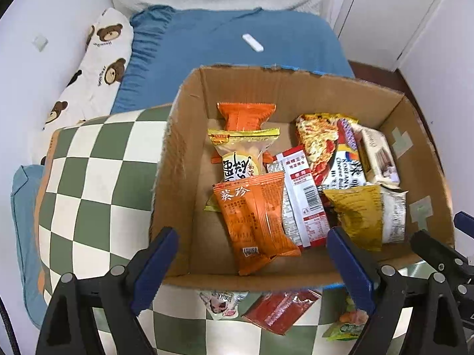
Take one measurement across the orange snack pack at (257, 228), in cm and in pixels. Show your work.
Real size ≈ 10.2 cm
Opposite edges: (247, 177), (265, 264)
Apparent size = √((265 - 247)² + (264 - 177)²) = 89 px
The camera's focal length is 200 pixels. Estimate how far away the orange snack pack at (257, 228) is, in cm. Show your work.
Distance from the camera = focal length × real size / apparent size = 200 × 10.2 / 89 = 22.9 cm
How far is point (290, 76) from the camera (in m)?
0.25
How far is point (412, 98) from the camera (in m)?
1.47
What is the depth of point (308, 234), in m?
0.23
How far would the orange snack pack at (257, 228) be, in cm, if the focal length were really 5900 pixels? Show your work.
Distance from the camera = focal length × real size / apparent size = 5900 × 10.2 / 89 = 676.2 cm
